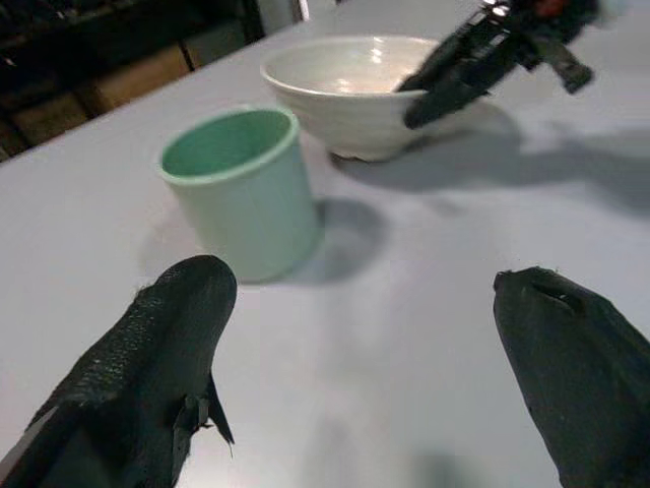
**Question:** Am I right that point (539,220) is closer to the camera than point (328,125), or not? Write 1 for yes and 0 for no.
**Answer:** 1

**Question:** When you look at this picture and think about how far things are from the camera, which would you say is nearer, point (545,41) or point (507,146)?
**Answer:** Of the two, point (545,41) and point (507,146), the one nearest the camera is point (545,41).

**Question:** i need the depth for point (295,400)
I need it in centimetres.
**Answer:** From the lens, point (295,400) is about 20.3 cm away.

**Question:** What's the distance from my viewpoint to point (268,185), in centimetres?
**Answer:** The camera is separated from point (268,185) by 22.6 cm.

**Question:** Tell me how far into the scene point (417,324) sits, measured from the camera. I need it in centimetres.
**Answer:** The image puts point (417,324) at a depth of 21.9 cm.

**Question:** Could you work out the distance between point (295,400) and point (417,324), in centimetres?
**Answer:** Measured in 3D, the distance from point (295,400) to point (417,324) is 7.4 cm.

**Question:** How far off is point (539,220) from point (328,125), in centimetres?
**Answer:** A string stretched from point (328,125) to point (539,220) would measure 15.3 cm.

